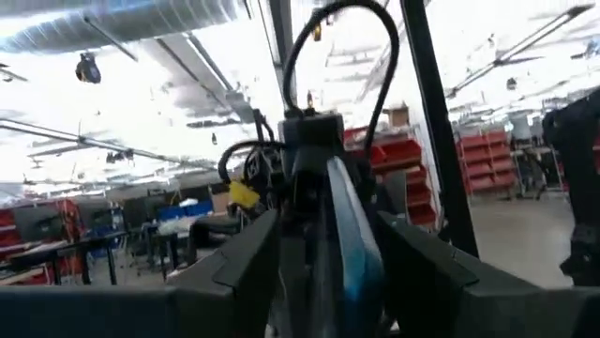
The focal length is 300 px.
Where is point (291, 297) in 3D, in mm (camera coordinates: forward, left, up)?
(174, 6, -72)

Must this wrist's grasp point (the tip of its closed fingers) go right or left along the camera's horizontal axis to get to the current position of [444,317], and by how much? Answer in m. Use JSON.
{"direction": "right", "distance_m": 0.022}

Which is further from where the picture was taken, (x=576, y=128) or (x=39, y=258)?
(x=39, y=258)

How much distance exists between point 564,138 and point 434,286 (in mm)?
717

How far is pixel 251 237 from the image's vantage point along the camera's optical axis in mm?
81

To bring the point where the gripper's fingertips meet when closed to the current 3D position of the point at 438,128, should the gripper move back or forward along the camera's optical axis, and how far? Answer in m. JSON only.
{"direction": "forward", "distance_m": 0.479}

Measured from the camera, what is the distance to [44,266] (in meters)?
3.39

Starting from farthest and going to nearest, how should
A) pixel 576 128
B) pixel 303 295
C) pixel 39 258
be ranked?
pixel 39 258 → pixel 576 128 → pixel 303 295

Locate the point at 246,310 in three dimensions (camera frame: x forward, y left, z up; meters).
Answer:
(0.063, 0.012, -0.029)

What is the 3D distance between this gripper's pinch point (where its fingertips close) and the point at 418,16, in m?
0.64

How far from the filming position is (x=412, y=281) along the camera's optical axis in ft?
0.27

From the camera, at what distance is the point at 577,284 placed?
0.60 meters

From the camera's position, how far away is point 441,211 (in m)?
0.61

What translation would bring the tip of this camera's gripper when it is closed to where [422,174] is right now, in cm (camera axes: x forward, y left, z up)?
(497.1, -200.9, -2.8)

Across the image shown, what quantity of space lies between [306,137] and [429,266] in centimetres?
21.2

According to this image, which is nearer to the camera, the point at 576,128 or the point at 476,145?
the point at 576,128

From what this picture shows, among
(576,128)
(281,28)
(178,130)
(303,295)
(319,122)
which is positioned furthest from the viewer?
(178,130)

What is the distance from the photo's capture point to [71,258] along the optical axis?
3.68 meters

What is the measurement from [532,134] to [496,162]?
0.75m

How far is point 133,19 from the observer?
231.7 cm

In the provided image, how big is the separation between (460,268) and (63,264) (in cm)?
467.0

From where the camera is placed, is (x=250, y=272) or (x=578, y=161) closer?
(x=250, y=272)

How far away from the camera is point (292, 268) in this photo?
0.625 ft

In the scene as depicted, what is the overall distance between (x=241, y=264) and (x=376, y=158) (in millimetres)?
5303

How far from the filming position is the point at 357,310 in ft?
0.23

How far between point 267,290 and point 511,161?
6399mm

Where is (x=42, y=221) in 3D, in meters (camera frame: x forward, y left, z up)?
(3.592, 3.106, -0.595)
